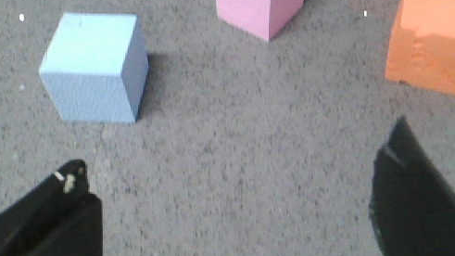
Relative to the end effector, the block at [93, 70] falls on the left.
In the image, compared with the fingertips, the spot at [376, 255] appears lower.
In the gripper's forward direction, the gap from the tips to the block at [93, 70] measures 0.202 metres.
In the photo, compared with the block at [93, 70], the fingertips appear lower.
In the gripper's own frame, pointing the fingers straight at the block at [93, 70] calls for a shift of 0.096 metres left and 0.047 metres down.
